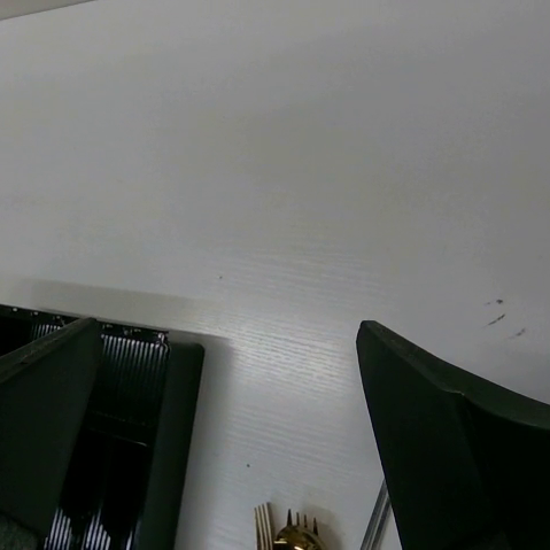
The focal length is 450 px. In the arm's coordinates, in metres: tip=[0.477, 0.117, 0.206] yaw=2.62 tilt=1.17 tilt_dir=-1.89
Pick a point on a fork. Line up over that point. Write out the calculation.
Fork: pixel (263, 526)
Where the gripper would land: (352, 359)
Offset right in the image ≈ -0.067 m
Offset up in the image ≈ -0.115 m
Image right, in the arm's axes = (cos(yaw), sin(yaw)) = (cos(2.62), sin(2.62)) = (-0.867, 0.498)
Image up, in the arm's axes = (-sin(yaw), cos(yaw)) = (-0.498, -0.867)
Move = offset right × image right + offset up × image up = -0.067 × (-0.867, 0.498) + (-0.115) × (-0.498, -0.867) = (0.115, 0.066) m
Target = tip + move = (0.477, 0.117) + (0.115, 0.066) = (0.592, 0.183) m
Length of the move = √(0.115² + 0.066²) = 0.133 m
Lined up already (within 0.02 m)? 0.133 ≥ 0.02, so no
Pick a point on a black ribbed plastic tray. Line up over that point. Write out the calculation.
Black ribbed plastic tray: pixel (123, 487)
Where the gripper would land: (352, 359)
Offset right in the image ≈ -0.157 m
Offset up in the image ≈ -0.090 m
Image right, in the arm's axes = (cos(yaw), sin(yaw)) = (cos(2.62), sin(2.62)) = (-0.867, 0.498)
Image up, in the arm's axes = (-sin(yaw), cos(yaw)) = (-0.498, -0.867)
Move = offset right × image right + offset up × image up = -0.157 × (-0.867, 0.498) + (-0.090) × (-0.498, -0.867) = (0.181, 0.000) m
Target = tip + move = (0.477, 0.117) + (0.181, 0.000) = (0.658, 0.117) m
Length of the move = √(0.181² + 0.000²) = 0.181 m
Lined up already (within 0.02 m)? 0.181 ≥ 0.02, so no
